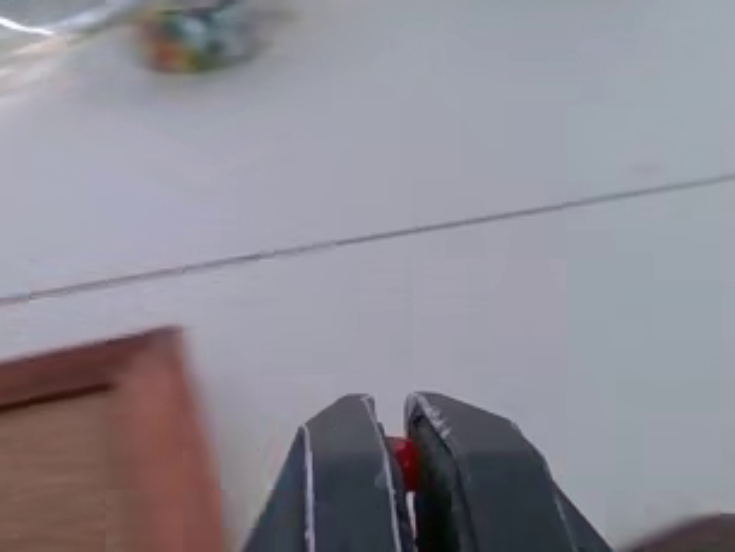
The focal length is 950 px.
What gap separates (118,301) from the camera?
27.0 cm

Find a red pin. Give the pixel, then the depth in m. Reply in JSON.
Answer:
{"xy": [407, 462], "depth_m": 0.084}

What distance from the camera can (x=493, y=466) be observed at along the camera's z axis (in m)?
0.08

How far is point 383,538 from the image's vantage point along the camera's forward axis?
0.07 m

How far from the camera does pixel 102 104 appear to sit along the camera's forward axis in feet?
1.29

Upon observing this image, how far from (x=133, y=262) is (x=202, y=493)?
0.12m

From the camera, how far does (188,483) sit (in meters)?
0.19

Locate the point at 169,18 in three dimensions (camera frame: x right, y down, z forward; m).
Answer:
(-0.083, -0.107, 0.401)

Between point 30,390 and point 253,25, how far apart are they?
0.831 ft

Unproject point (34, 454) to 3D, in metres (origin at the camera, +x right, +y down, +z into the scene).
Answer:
(-0.075, 0.040, 0.204)

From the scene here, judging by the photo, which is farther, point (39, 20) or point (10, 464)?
point (39, 20)

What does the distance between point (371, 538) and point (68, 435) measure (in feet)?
0.51

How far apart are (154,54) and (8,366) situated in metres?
0.22

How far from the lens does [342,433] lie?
8.4 cm

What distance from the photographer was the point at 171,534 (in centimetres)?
18.0

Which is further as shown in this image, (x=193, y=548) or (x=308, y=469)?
(x=193, y=548)

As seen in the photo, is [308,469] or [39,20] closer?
[308,469]

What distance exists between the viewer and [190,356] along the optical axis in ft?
0.81
